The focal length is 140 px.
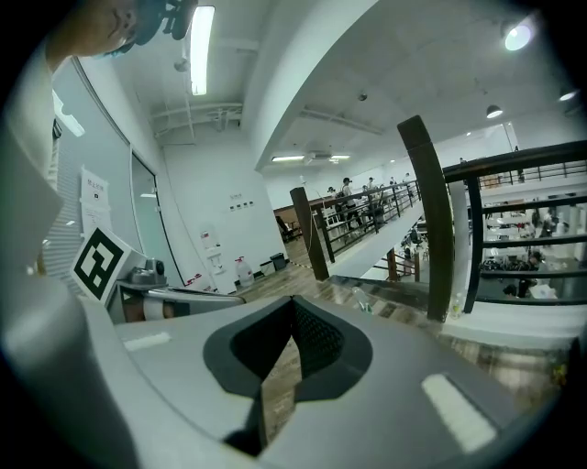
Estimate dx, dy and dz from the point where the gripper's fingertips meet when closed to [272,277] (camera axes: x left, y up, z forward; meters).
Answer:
(0.385, -0.865, 2.394)

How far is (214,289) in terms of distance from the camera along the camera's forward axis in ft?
7.28

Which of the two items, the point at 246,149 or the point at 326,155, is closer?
the point at 246,149

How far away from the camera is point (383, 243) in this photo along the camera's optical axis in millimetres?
2540

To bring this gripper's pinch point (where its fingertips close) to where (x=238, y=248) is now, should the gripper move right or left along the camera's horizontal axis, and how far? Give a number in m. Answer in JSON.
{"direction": "left", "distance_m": 1.070}

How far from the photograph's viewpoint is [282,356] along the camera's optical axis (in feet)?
2.73

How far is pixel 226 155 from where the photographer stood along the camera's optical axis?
256.9 centimetres

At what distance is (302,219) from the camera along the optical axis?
1.78 m

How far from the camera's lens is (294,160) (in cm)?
535.7

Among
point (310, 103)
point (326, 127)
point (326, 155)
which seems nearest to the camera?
point (310, 103)

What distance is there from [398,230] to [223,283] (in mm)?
3945

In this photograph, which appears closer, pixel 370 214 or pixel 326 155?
pixel 370 214

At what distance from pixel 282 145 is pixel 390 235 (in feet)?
14.29

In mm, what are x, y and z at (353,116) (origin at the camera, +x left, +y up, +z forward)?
(-1908, 3566, 3520)

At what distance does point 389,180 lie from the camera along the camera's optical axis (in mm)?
5731

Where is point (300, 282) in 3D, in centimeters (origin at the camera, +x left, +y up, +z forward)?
(-9.8, -81.3, 198.6)

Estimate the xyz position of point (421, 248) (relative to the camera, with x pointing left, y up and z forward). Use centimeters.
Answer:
(-584.2, -94.1, 499.3)

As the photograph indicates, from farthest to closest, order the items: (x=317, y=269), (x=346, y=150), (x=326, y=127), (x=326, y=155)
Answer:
1. (x=346, y=150)
2. (x=326, y=155)
3. (x=326, y=127)
4. (x=317, y=269)

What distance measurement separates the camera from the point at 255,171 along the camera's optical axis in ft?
9.37

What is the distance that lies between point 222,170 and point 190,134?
3.798ft

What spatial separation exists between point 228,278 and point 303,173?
5327 millimetres

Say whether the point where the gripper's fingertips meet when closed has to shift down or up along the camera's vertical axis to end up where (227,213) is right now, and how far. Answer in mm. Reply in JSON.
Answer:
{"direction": "up", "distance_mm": 332}

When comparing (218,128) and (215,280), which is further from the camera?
(218,128)

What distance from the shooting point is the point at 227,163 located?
8.450ft

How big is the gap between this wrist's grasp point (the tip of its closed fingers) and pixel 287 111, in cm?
191.9

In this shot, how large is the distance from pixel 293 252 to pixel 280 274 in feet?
4.41

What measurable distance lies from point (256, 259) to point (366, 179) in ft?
20.85
